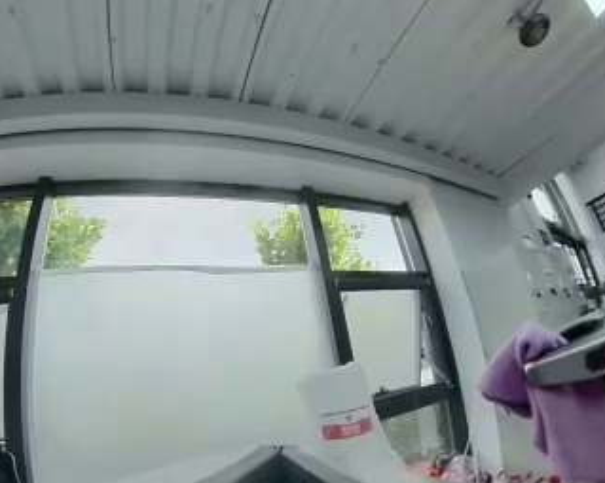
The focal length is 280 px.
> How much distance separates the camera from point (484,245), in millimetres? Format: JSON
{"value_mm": 2197}
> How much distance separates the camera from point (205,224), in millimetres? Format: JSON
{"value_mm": 1714}
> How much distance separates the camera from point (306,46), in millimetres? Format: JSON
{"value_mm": 1476}
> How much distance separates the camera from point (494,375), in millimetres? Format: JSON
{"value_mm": 239}
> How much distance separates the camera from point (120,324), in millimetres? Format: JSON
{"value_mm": 1218}
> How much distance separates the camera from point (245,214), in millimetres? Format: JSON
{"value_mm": 1862}
